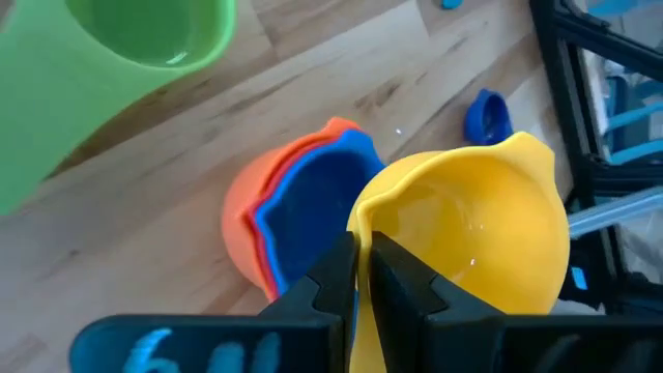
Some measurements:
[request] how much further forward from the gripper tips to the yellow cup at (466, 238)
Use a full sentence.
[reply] The gripper's remaining advance to be level with the yellow cup at (466, 238) is 0.023 metres.
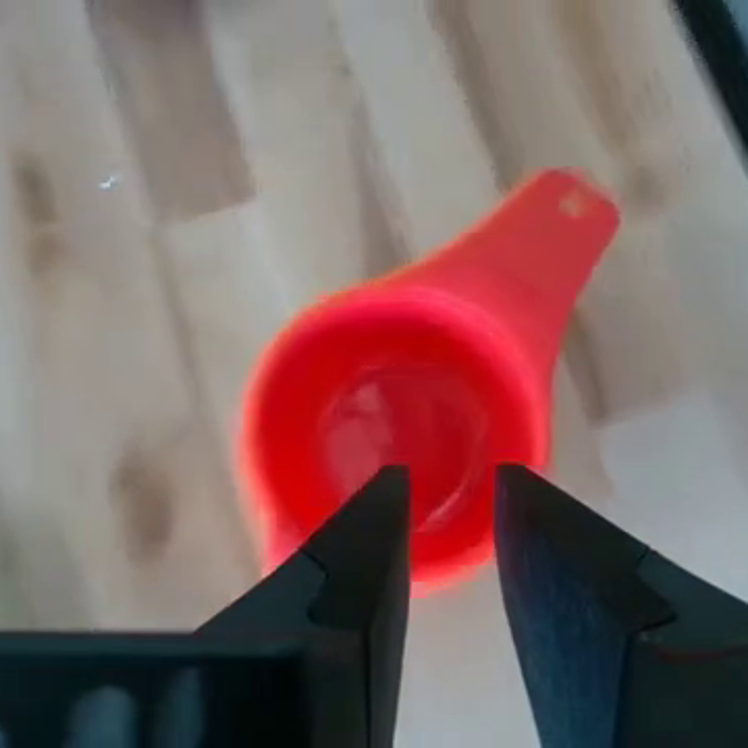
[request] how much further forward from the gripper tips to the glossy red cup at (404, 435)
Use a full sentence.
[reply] The gripper's remaining advance to be level with the glossy red cup at (404, 435) is 0.098 metres.
